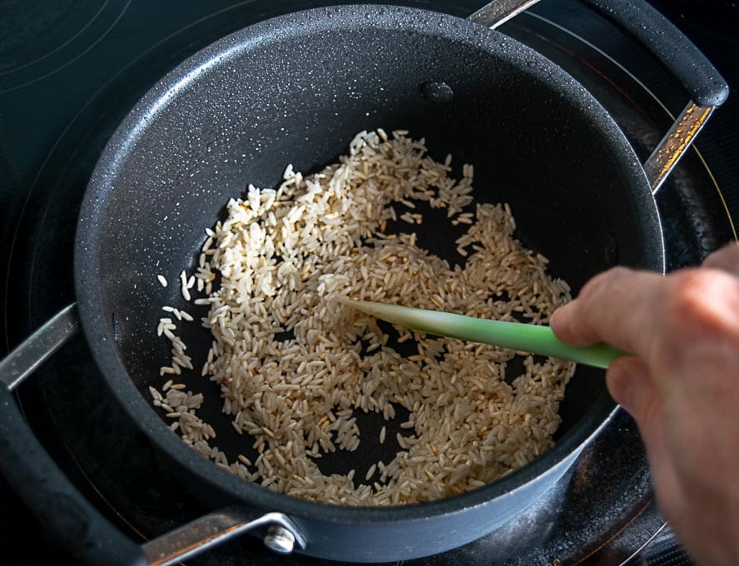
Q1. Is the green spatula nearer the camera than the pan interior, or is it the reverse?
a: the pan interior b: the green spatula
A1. b

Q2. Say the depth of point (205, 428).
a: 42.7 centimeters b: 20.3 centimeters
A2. a

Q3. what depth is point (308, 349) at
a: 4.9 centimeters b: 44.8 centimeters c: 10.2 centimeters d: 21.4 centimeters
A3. b

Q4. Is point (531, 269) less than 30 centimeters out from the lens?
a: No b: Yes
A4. a

